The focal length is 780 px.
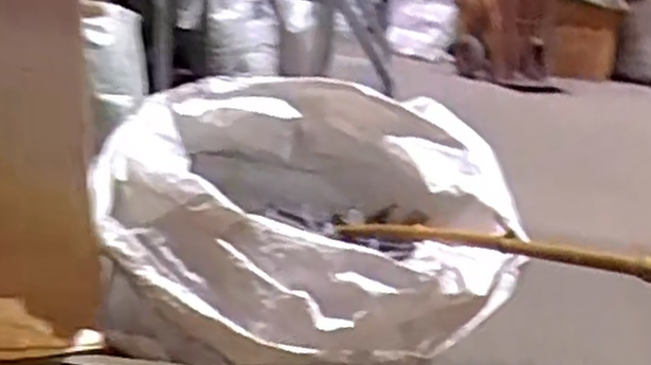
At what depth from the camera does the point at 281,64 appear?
2900mm

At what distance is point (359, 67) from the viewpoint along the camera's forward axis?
7.286 ft

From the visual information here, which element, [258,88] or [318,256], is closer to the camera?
[318,256]

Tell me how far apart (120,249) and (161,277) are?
60 millimetres

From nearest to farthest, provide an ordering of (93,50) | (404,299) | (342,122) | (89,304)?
(404,299)
(89,304)
(342,122)
(93,50)

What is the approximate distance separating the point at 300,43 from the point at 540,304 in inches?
68.46

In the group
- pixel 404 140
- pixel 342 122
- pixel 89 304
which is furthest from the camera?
pixel 342 122

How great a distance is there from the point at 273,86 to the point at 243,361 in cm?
45.0

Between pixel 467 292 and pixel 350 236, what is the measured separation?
0.278m

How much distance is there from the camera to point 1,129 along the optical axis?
86.6cm

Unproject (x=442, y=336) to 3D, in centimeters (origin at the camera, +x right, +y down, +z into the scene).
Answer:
(13.7, 18.1, 89.9)

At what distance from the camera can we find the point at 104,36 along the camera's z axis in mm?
1666

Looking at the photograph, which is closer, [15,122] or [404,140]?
[15,122]

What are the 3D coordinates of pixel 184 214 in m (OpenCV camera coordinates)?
(-0.149, 0.034, 0.856)

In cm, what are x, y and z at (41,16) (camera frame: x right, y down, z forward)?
(-26.8, -15.8, 77.8)

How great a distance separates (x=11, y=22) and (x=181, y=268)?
297 mm

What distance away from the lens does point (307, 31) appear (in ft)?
9.189

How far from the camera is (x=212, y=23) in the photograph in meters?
2.478

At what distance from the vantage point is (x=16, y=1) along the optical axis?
0.766 metres

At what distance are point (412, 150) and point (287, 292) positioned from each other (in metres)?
0.349

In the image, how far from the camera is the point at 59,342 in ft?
2.845

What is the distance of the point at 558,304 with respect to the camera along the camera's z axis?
1301mm
